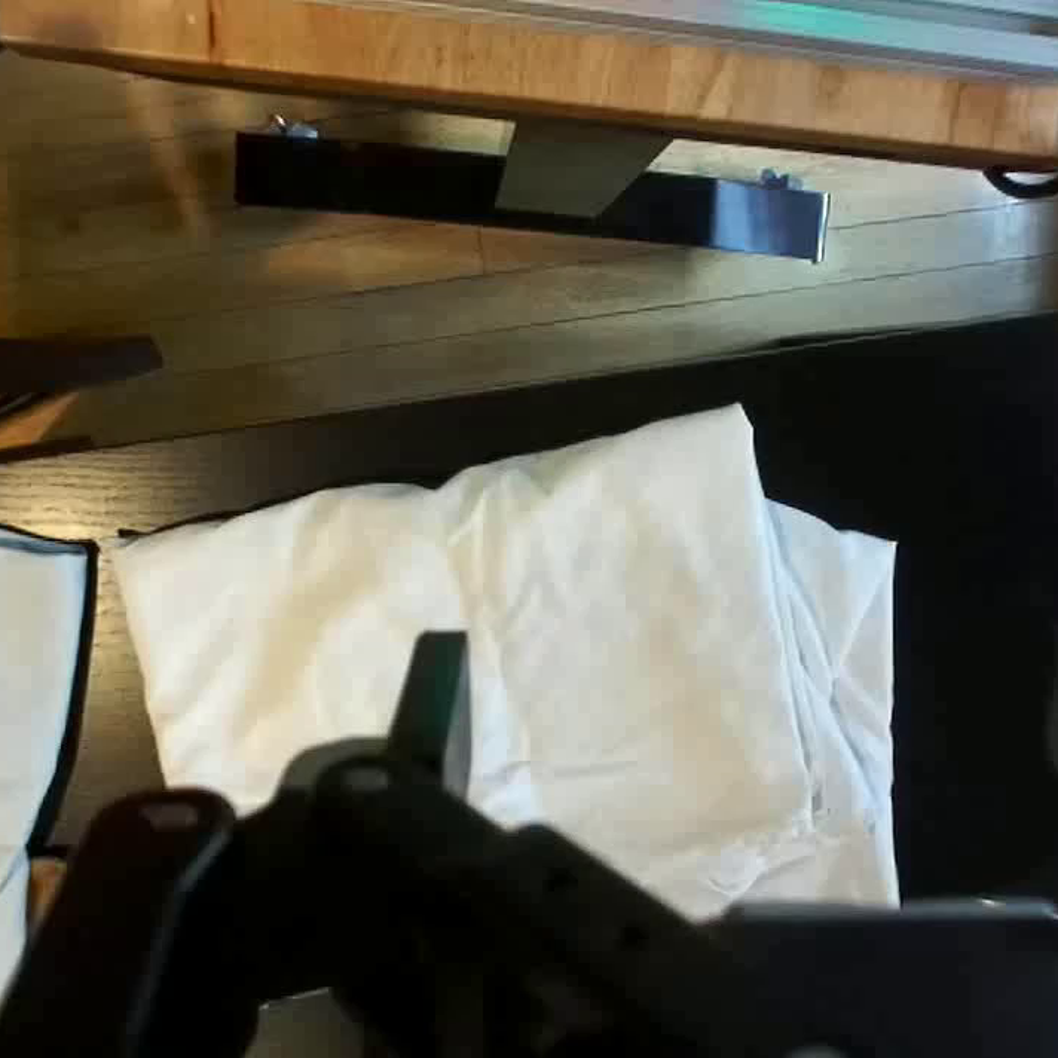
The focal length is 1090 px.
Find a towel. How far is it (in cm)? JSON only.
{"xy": [669, 611], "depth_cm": 55.6}
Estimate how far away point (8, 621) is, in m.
0.533
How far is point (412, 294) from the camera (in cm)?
129.0
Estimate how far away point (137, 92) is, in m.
1.220
